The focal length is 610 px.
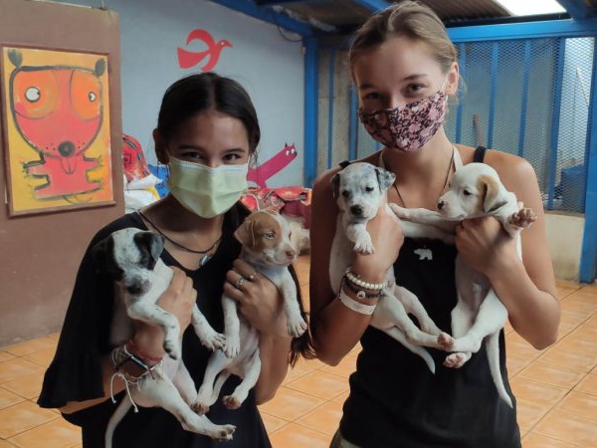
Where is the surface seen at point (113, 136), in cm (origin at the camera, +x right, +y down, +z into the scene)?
(-142, -67, 470)

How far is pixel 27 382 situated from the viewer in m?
3.82

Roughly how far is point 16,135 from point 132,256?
3464 mm

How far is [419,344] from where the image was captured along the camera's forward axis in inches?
52.2

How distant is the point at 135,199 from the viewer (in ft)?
16.4

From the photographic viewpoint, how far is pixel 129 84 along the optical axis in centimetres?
574

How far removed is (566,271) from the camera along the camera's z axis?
6.53 metres

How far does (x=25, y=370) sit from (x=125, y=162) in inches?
76.7

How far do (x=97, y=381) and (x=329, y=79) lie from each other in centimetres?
715

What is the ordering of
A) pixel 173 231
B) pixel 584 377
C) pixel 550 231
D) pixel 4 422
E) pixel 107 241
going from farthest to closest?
pixel 550 231, pixel 584 377, pixel 4 422, pixel 173 231, pixel 107 241

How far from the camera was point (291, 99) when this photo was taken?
25.9 feet

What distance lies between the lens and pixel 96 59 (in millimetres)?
4506

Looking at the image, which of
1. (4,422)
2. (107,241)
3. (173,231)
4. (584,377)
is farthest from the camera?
(584,377)

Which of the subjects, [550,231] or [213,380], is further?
[550,231]

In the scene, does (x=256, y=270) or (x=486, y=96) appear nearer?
(x=256, y=270)

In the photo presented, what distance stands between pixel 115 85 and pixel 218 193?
369 cm

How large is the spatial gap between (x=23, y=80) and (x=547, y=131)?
16.8ft

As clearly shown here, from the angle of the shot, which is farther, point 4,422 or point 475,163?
point 4,422

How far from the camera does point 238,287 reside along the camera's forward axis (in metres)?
1.30

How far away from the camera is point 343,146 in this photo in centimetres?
810

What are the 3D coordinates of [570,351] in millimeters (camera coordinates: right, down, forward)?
(1968, 925, 4392)

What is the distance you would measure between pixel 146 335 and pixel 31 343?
3735mm

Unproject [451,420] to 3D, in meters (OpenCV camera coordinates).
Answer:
(0.34, 0.43, 1.34)
